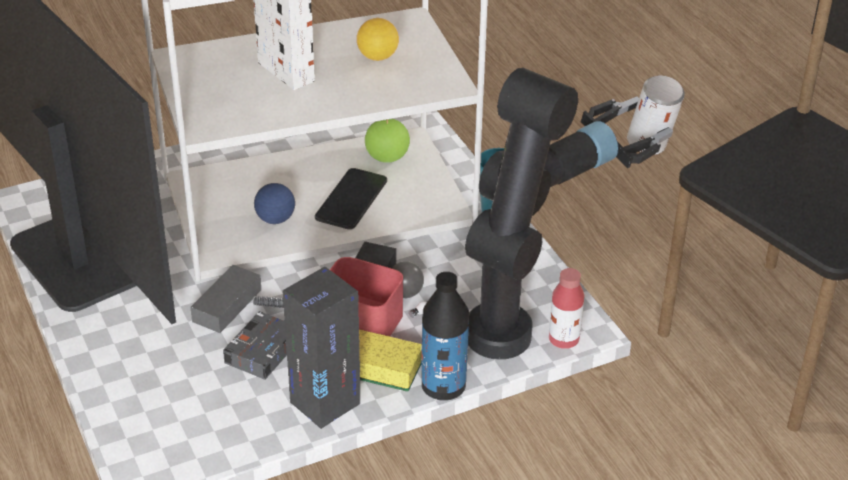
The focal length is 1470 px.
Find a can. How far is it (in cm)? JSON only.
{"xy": [656, 109], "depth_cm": 231.0}
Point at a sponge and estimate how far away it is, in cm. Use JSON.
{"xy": [388, 360], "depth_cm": 211.7}
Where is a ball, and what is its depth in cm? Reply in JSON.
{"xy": [410, 278], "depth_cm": 223.6}
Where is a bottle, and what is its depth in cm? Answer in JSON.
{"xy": [566, 310], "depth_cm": 214.3}
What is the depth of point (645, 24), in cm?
445.5
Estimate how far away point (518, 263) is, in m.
2.055
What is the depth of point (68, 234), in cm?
225.6
